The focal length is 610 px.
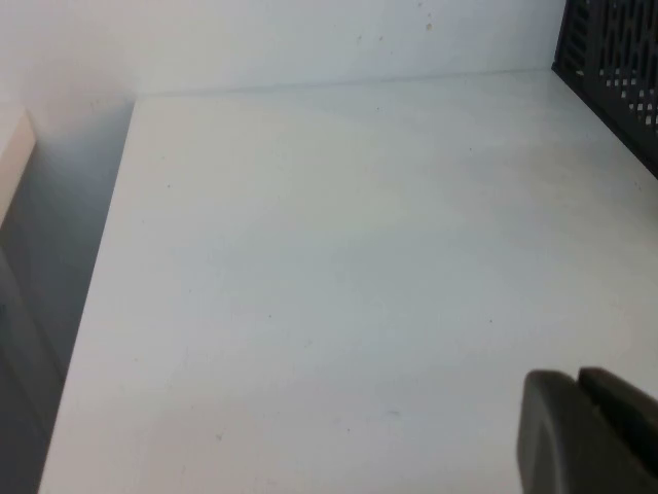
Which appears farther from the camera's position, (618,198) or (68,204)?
(68,204)

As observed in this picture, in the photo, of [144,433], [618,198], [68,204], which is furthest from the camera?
[68,204]

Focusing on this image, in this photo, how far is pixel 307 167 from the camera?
18.34 inches

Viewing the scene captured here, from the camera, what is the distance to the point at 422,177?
449mm

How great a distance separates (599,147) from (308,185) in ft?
0.735

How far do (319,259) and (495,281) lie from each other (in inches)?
4.16

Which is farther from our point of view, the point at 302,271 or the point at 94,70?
the point at 94,70

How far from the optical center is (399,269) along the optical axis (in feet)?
1.219

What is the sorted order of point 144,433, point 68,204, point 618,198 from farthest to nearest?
point 68,204
point 618,198
point 144,433

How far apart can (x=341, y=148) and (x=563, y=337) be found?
234mm

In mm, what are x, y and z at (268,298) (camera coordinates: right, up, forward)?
(-36, -29, 355)

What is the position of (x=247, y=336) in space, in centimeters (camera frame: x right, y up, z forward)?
(-4.5, -4.7, 33.2)

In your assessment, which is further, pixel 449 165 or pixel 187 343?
pixel 449 165

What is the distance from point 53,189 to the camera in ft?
1.971

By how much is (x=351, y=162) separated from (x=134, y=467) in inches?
10.81

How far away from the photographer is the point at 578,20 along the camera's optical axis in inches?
21.12

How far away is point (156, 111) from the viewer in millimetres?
540

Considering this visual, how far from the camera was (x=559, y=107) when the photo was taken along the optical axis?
0.528m

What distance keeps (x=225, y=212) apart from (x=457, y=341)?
18.5 cm

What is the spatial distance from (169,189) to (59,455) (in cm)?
21.5

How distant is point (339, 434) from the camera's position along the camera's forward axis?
28.3cm

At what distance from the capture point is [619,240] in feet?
1.250

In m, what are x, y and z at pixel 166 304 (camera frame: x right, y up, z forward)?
(-0.094, -0.031, 0.354)
